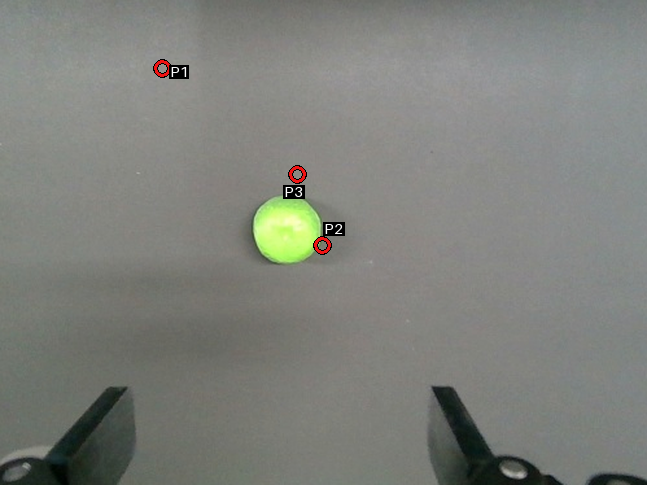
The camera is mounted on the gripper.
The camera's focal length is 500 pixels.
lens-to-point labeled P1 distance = 22 inches.
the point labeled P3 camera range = 23 inches.
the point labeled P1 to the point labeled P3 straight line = 8 inches.
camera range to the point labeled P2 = 23 inches.
